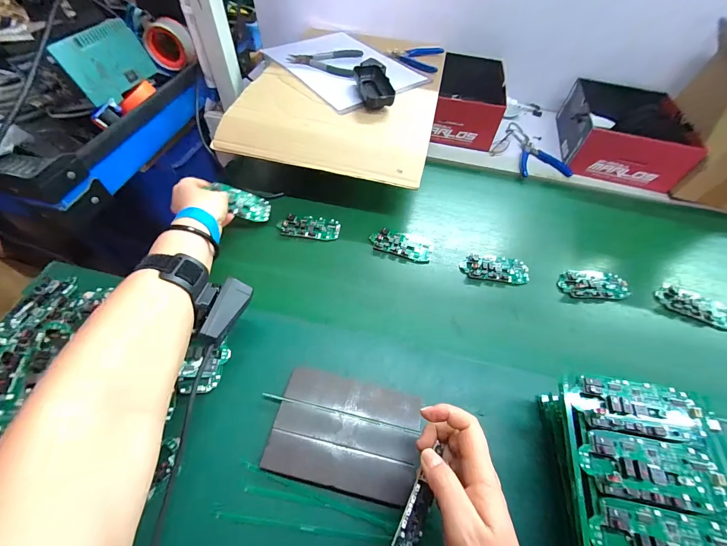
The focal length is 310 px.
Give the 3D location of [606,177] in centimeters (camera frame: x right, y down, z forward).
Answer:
(46.4, -18.2, 58.6)

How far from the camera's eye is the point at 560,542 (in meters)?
0.292

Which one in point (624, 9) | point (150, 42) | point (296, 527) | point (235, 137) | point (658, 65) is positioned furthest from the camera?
point (624, 9)

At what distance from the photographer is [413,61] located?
627 mm

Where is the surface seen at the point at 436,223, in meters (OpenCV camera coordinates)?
(0.120, -0.081, 0.511)

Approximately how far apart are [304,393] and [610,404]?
29.3 cm

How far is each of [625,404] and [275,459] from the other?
32.7 centimetres

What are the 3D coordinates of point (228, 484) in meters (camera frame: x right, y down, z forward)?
(-0.129, 0.201, 0.293)

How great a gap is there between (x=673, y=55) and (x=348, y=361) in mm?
946

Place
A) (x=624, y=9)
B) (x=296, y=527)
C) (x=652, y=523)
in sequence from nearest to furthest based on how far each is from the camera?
(x=652, y=523), (x=296, y=527), (x=624, y=9)

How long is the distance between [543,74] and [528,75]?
5.4 cm

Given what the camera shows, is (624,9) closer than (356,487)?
No

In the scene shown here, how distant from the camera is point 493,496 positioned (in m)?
0.219

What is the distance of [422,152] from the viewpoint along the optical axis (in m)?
0.481

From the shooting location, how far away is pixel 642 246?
2.114 ft

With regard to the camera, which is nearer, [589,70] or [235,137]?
[235,137]

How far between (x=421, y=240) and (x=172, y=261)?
0.340 meters

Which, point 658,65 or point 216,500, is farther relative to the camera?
point 658,65

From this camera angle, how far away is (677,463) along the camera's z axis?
0.813ft

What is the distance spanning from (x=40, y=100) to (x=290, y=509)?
0.680m

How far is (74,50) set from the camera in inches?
17.46

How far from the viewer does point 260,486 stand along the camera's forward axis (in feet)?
0.968

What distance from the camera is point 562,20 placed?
909 mm
